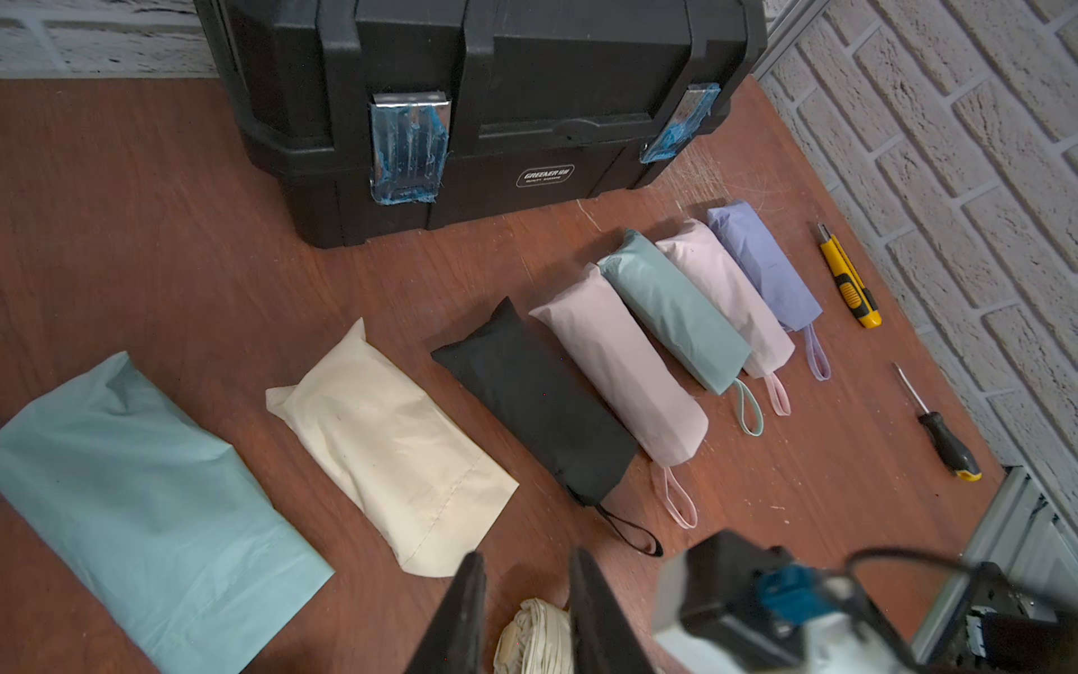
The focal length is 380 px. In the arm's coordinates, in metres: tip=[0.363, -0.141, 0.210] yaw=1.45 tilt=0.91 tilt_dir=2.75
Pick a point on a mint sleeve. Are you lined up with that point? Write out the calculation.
Mint sleeve: at (146, 484)
Where the gripper would land if lowered vertically: (442, 534)
Error right in the image ≈ -0.164 m
Error up in the image ≈ 0.026 m
Image right, in the arm's axes = (cos(yaw), sin(yaw)) = (cos(1.45), sin(1.45)) = (0.121, 0.993)
Image up, in the arm's axes = (-sin(yaw), cos(yaw)) = (-0.993, 0.121)
Move = error right · image right + error up · image up = -0.164 · (0.121, 0.993) + 0.026 · (-0.993, 0.121) = (-0.046, -0.160) m
Goal = tip + move = (0.363, -0.141) + (-0.046, -0.160) = (0.317, -0.301) m
Distance to move = √((-0.046)² + (-0.160)²) = 0.166 m
Lined up (within 0.02 m)? 0.166 ≥ 0.02, so no
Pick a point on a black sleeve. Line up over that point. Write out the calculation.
Black sleeve: at (537, 402)
Where the gripper would land if lowered vertically: (442, 534)
Error right in the image ≈ 0.063 m
Error up in the image ≈ 0.087 m
Image right, in the arm's axes = (cos(yaw), sin(yaw)) = (cos(1.45), sin(1.45)) = (0.121, 0.993)
Image up, in the arm's axes = (-sin(yaw), cos(yaw)) = (-0.993, 0.121)
Move = error right · image right + error up · image up = 0.063 · (0.121, 0.993) + 0.087 · (-0.993, 0.121) = (-0.079, 0.073) m
Goal = tip + move = (0.363, -0.141) + (-0.079, 0.073) = (0.284, -0.068) m
Distance to move = √((-0.079)² + 0.073²) = 0.108 m
Lined up to begin with (within 0.02 m)? 0.108 ≥ 0.02, so no
